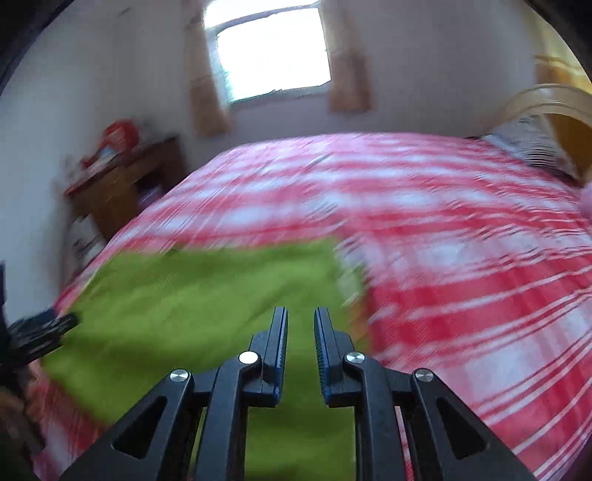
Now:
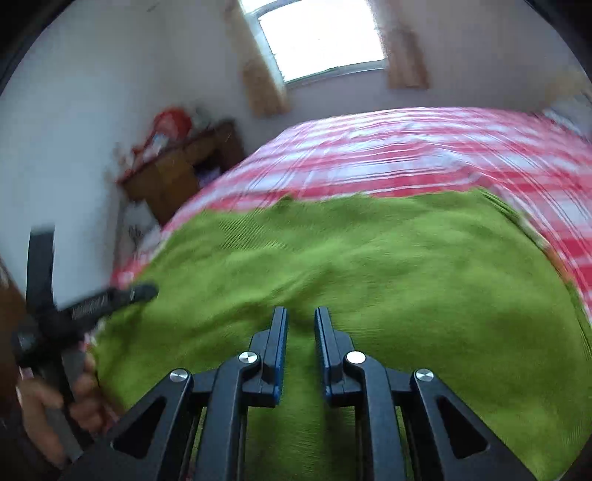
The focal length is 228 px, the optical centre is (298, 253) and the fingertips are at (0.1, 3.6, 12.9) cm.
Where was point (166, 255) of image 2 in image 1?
[92, 288]
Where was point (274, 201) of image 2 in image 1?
[171, 246]
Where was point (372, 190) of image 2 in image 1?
[244, 239]
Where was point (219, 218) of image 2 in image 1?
[131, 262]
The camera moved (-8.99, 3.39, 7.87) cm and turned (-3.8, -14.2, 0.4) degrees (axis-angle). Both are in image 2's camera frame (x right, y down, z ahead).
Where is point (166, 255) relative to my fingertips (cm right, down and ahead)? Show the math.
In image 1: (92, 288)
Lens distortion: too large to triangulate
Estimated depth ≈ 24.5 cm
Right of the camera ≈ -16.1 cm
Down from the camera ≈ 0.1 cm
Offset = (right, down, depth) - fingertips = (-16.1, 0.1, 24.5) - (0.1, 3.6, 12.9) = (-16.2, -3.5, 11.6) cm
Between the fingers? no
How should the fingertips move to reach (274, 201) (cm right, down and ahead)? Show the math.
In image 1: (171, 246)
Lens distortion: too large to triangulate
Estimated depth ≈ 31.4 cm
Right of the camera ≈ -3.4 cm
Down from the camera ≈ -7.4 cm
Offset = (right, down, depth) - fingertips = (-3.4, -7.4, 31.4) - (0.1, 3.6, 12.9) = (-3.5, -11.0, 18.5) cm
Between the fingers? no
